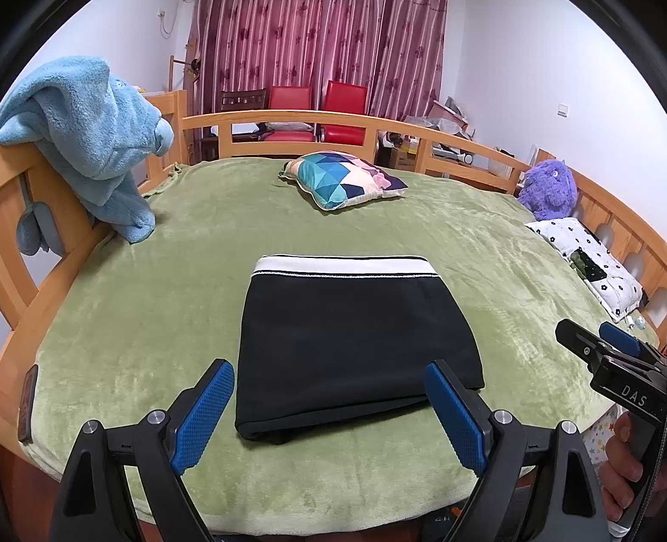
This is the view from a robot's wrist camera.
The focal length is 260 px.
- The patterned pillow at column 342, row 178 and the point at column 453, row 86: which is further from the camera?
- That's the point at column 453, row 86.
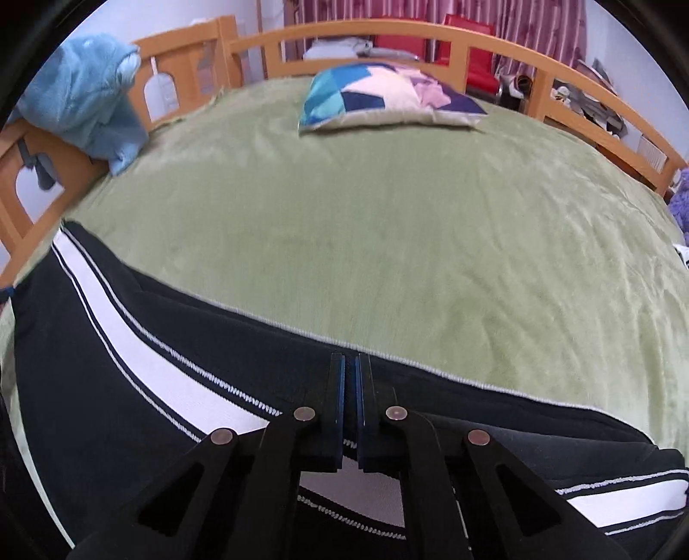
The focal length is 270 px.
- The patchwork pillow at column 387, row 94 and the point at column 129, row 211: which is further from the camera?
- That's the patchwork pillow at column 387, row 94.
